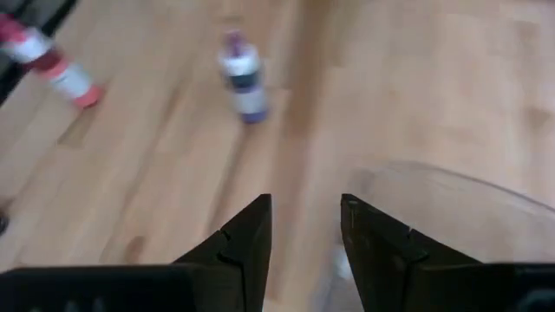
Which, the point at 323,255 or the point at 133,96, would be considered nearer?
the point at 323,255

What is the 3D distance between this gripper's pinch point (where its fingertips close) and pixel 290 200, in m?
0.184

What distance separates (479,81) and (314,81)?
7.83 inches

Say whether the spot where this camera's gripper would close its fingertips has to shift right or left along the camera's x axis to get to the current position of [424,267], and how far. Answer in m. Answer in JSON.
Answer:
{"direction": "right", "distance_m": 0.018}

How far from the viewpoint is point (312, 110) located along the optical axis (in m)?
0.332

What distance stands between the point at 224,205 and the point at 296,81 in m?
0.174

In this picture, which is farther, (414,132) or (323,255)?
(414,132)

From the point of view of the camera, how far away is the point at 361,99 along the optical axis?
0.334 metres

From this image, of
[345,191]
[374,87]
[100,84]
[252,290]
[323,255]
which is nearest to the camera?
[252,290]

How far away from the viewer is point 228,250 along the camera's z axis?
0.064 meters

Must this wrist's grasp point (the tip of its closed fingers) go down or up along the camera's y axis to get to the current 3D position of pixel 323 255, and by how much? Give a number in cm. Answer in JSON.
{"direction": "down", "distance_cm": 7.6}

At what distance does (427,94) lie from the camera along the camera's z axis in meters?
0.332

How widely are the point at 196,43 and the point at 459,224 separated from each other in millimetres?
381

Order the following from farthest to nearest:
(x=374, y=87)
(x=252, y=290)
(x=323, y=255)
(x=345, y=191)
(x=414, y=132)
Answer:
(x=374, y=87) → (x=414, y=132) → (x=345, y=191) → (x=323, y=255) → (x=252, y=290)

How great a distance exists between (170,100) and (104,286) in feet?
1.130

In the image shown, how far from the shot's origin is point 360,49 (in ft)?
1.195

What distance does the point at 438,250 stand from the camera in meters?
0.063

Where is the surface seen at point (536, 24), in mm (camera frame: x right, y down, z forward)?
(332, -172, 364)

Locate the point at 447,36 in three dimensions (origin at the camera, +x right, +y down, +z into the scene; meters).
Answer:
(0.216, -0.157, 0.365)

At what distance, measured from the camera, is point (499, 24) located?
0.369 metres

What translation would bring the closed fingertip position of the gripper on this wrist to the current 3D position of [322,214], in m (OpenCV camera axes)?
(0.030, 0.040, 0.174)

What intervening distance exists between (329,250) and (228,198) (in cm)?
11.4

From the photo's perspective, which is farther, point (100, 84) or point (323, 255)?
point (100, 84)

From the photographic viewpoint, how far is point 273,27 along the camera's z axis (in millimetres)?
387

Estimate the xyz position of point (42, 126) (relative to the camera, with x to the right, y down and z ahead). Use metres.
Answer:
(-0.295, -0.036, 0.342)

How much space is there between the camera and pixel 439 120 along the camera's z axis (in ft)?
1.043

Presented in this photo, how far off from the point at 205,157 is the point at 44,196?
0.595ft
